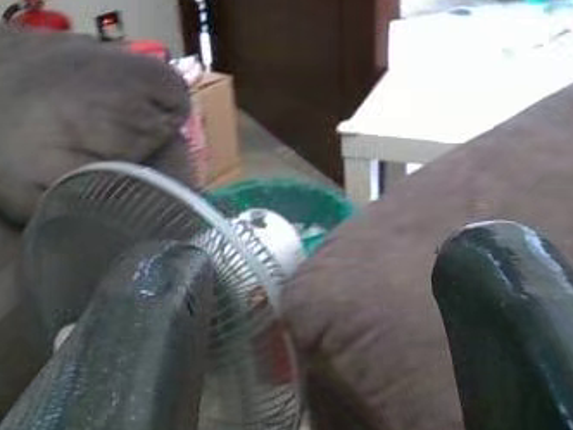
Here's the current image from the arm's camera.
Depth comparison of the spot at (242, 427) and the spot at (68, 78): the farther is the spot at (68, 78).
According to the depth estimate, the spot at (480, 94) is 126 centimeters from the camera.
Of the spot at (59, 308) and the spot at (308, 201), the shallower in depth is the spot at (59, 308).
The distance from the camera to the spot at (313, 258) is 51 centimeters.
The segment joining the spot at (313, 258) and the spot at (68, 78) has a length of 48 centimeters.
